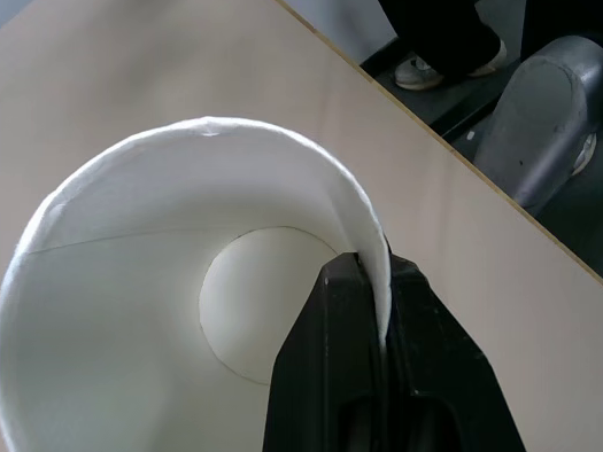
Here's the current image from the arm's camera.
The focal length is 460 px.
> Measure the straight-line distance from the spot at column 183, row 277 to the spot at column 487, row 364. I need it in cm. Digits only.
8.6
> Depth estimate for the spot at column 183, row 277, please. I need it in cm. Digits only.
12.4
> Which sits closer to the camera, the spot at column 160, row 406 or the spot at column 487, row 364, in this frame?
spot at column 487, row 364
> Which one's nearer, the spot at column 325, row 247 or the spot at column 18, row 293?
spot at column 18, row 293
